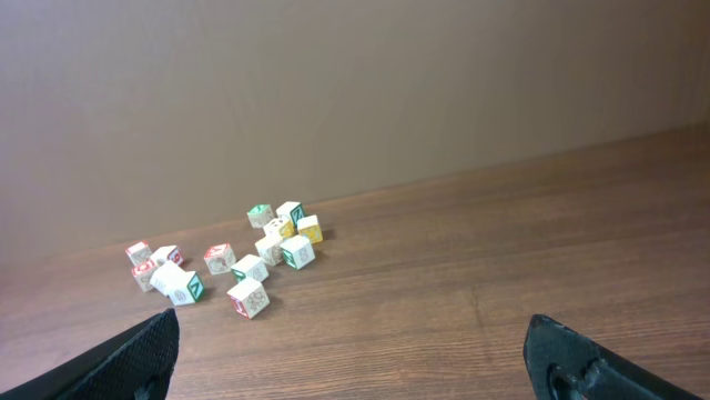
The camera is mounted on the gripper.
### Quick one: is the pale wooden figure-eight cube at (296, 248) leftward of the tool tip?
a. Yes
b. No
a

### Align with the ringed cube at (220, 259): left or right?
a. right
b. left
b

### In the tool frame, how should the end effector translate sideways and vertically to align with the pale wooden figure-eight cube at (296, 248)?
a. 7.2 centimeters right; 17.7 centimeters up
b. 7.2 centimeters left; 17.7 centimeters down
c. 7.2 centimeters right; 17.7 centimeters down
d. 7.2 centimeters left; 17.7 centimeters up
b

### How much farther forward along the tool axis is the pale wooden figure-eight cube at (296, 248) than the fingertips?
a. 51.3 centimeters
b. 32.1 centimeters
b

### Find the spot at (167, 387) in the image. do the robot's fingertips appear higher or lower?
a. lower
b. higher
b

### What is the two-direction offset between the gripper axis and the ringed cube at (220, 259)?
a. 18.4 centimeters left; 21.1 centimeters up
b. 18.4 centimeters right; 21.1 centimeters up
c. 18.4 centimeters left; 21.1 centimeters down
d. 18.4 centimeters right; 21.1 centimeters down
c

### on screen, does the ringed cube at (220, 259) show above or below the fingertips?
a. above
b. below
a

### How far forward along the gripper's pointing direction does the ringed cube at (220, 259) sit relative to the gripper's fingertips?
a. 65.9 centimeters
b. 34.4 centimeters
b

